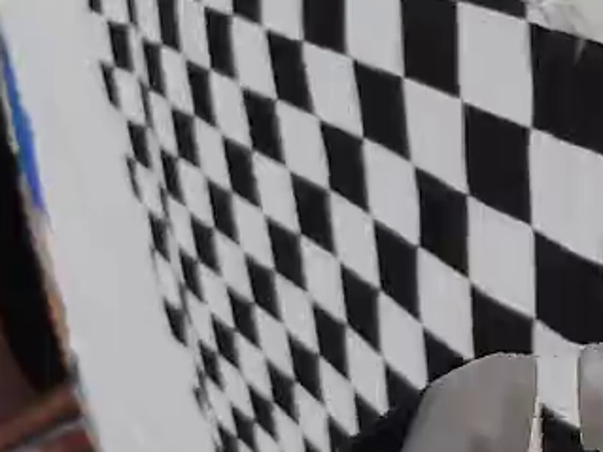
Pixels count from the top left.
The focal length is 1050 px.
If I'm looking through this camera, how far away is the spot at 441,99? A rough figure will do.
21 centimeters.
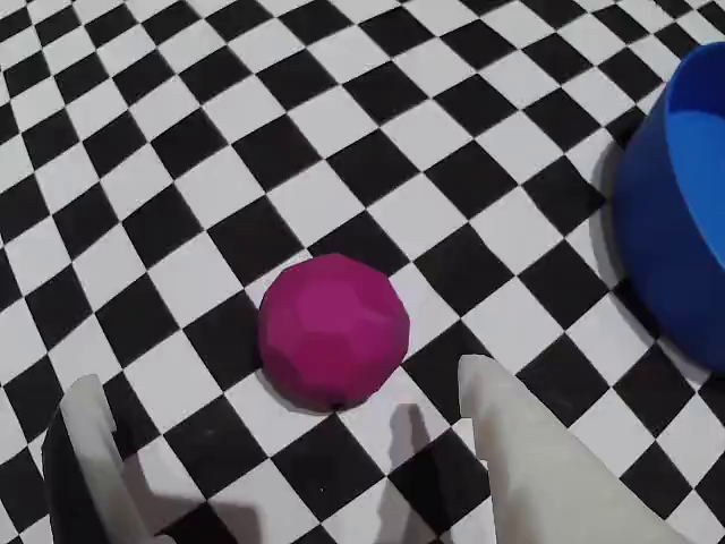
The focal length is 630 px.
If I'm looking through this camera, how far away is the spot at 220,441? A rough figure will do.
14 centimeters.
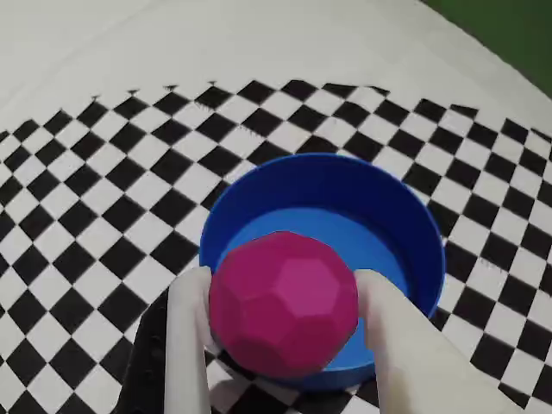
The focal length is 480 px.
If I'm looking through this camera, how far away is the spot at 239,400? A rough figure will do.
19 centimeters.
